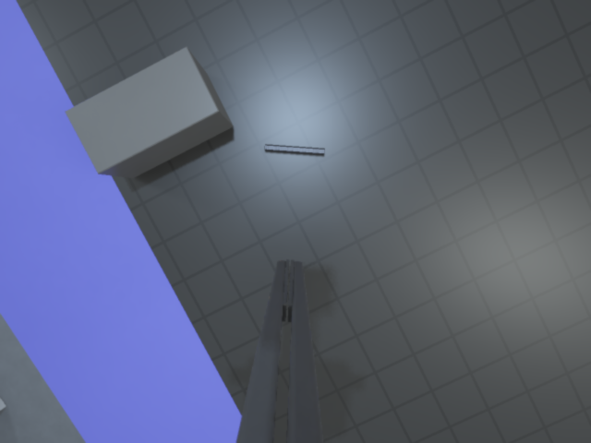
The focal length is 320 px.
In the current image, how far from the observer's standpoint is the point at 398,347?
0.842 ft

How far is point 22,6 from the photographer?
0.24 m

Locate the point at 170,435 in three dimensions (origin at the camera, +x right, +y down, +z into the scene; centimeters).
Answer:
(-10.5, 18.0, 26.7)

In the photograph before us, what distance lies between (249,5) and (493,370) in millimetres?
344

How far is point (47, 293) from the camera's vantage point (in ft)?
0.85

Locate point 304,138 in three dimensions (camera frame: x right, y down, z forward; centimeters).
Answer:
(0.7, -6.4, 24.5)

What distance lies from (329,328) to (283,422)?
3.49 inches

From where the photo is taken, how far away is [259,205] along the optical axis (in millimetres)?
250

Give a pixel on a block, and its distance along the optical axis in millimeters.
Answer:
[150, 116], 202 millimeters

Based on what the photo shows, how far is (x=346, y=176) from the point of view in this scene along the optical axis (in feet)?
0.81

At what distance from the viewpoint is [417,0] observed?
236 millimetres

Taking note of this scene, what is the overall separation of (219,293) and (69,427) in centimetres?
138.5

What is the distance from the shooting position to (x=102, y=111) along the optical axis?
0.20 metres

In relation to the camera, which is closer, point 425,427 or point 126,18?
point 126,18

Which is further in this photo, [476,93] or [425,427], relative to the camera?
[425,427]

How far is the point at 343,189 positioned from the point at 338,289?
0.08 metres

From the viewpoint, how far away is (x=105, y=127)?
0.667ft

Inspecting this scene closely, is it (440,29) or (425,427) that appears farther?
(425,427)
